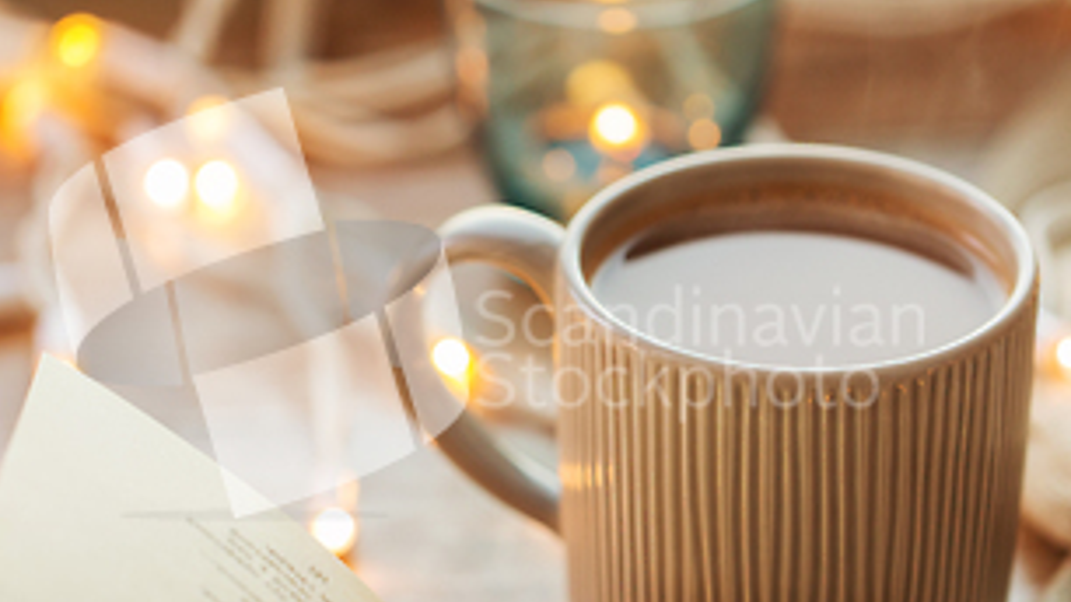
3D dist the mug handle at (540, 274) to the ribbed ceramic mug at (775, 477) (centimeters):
6
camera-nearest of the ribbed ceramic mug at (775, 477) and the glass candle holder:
ribbed ceramic mug
